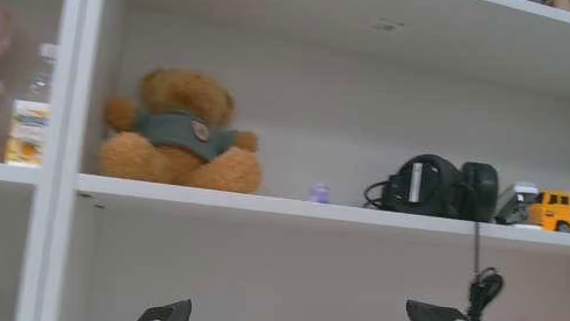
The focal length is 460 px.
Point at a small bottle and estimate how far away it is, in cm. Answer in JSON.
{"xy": [31, 111], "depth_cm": 51.1}
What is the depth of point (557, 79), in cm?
89.3
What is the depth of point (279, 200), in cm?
54.5
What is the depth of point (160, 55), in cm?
76.3
